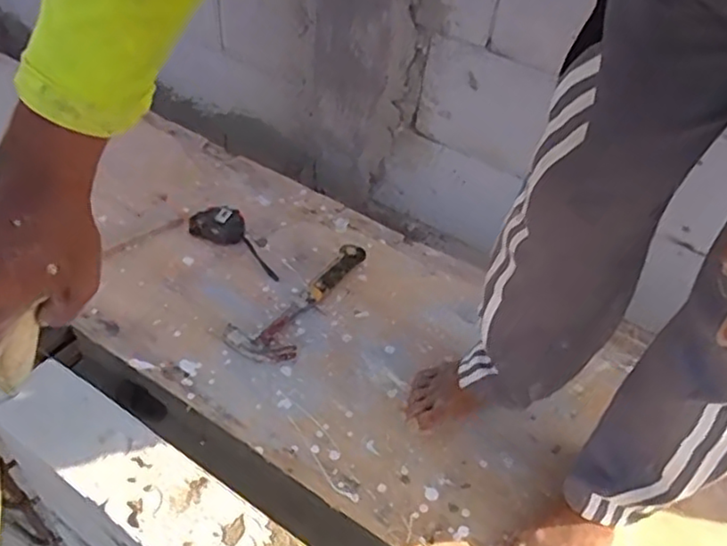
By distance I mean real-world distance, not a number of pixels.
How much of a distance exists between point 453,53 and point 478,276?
378 mm

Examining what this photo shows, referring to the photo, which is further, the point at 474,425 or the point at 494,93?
the point at 494,93

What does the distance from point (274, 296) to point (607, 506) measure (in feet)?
1.826

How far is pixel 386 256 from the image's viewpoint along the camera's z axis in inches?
46.09

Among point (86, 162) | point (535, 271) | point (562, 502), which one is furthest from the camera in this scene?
point (562, 502)

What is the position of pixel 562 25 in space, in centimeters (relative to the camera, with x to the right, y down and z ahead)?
(29.7, -36.9, 100.0)

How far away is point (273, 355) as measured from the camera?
37.54 inches

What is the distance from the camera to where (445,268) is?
1.160m

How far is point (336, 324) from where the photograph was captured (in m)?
1.029

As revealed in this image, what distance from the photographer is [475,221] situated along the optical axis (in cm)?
129.1

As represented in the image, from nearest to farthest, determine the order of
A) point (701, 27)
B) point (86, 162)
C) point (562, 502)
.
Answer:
point (86, 162)
point (701, 27)
point (562, 502)

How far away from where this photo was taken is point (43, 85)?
0.362m

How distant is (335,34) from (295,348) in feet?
1.975

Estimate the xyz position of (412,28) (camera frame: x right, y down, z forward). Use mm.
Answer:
(84, -415, 1127)

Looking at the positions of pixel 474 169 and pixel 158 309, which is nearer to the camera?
pixel 158 309

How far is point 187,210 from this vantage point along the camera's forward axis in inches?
46.26

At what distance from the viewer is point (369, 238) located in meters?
1.198

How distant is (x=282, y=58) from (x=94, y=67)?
999 millimetres

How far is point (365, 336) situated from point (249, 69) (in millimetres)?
659

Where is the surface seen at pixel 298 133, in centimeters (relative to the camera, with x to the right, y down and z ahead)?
(-14.0, -30.3, 143.6)

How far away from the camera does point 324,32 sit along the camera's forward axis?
1.228m

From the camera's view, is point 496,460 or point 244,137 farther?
point 244,137

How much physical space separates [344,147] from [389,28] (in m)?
0.309
